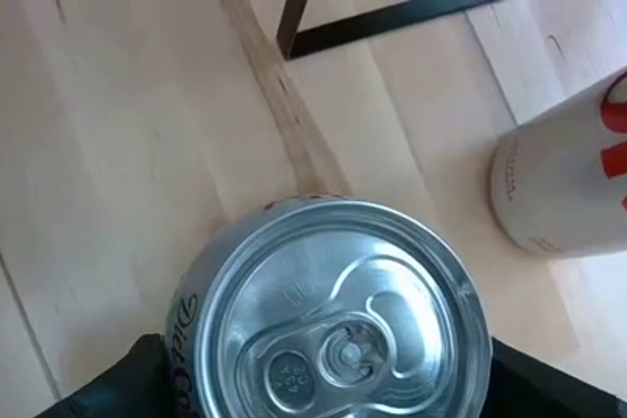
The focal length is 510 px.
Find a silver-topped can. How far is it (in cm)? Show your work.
Position in the image: (329, 375)
Endpoints: (170, 356), (492, 356)
Size in pixels = 492 - 170 = 322 px
Actual size ≈ 5.8 cm
Distance = focal length · actual size / size in pixels = 510 · 5.8 / 322 = 9.2 cm
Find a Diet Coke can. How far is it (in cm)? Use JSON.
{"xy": [618, 148], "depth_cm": 15.7}
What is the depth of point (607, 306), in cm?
23.8
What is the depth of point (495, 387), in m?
0.09
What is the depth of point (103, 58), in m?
0.20
